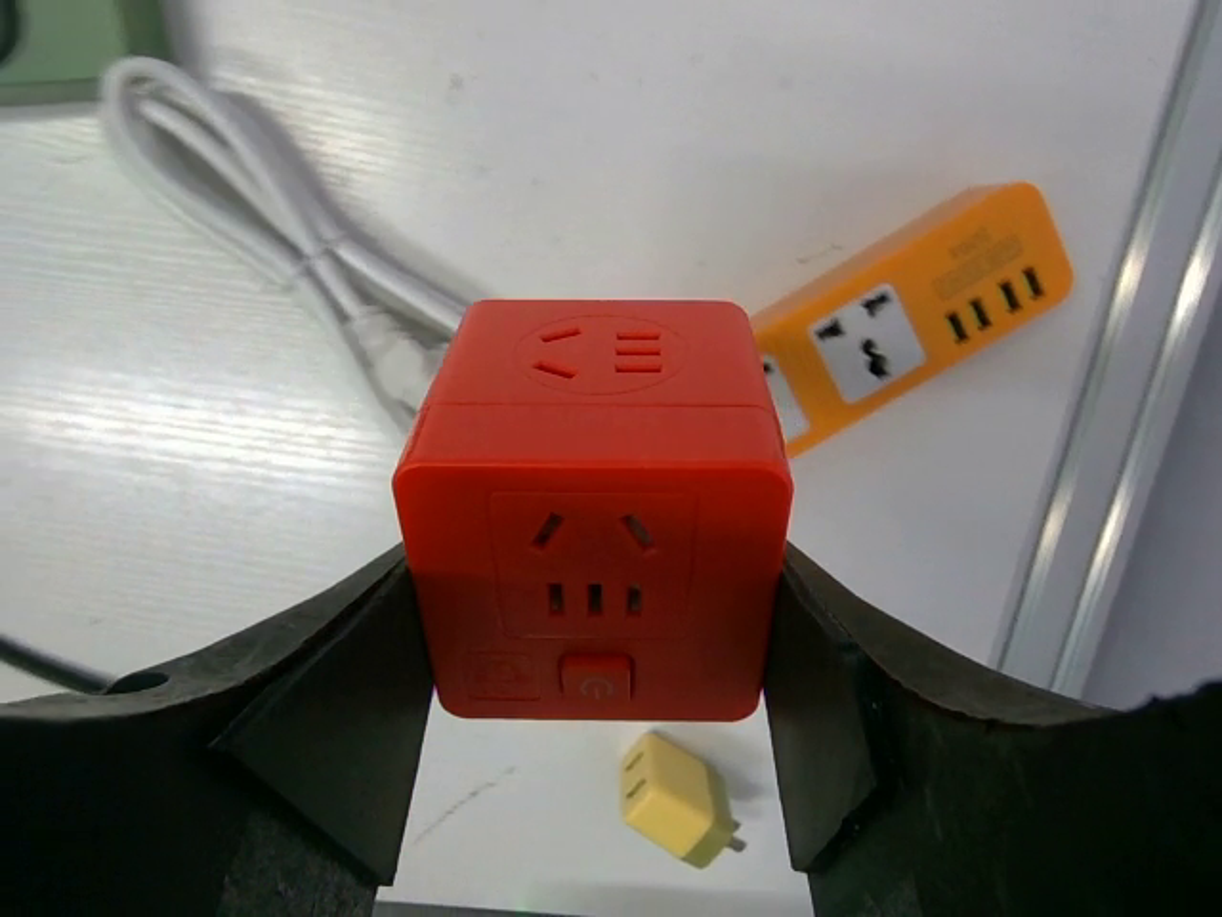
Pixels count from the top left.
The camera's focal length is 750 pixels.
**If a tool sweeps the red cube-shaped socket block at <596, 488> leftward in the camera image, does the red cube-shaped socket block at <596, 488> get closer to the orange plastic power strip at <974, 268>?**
No.

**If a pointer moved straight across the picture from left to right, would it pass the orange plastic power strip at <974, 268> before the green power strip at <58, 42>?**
No.

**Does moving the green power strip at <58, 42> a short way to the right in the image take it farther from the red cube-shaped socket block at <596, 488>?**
No.

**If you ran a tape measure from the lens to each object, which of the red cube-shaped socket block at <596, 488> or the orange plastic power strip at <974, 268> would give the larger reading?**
The orange plastic power strip.

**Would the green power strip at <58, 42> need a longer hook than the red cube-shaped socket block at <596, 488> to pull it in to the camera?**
Yes.

